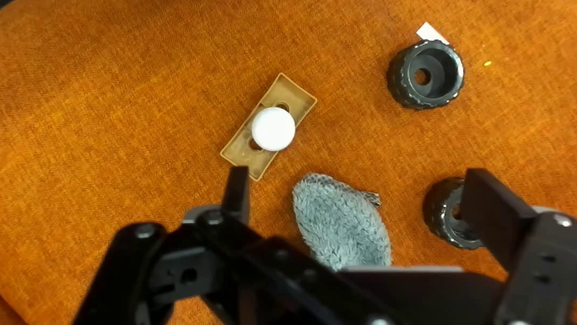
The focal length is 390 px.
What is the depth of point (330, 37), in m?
0.36
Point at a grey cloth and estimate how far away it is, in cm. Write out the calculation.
Location: (340, 223)
Opposite edges: (297, 225), (380, 216)
Apparent size = sqrt((380 - 297)**2 + (225 - 216)**2) = 83 px
Actual size ~ 6.8 cm
Depth = focal length * actual size / apparent size = 390 * 6.8 / 83 = 32.0 cm
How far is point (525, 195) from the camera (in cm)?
37.2
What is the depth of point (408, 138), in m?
0.36
